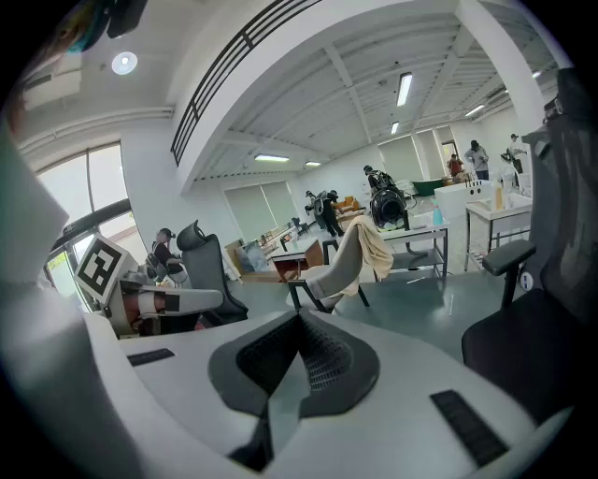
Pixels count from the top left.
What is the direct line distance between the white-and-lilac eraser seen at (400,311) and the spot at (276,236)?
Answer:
white-and-lilac eraser not found
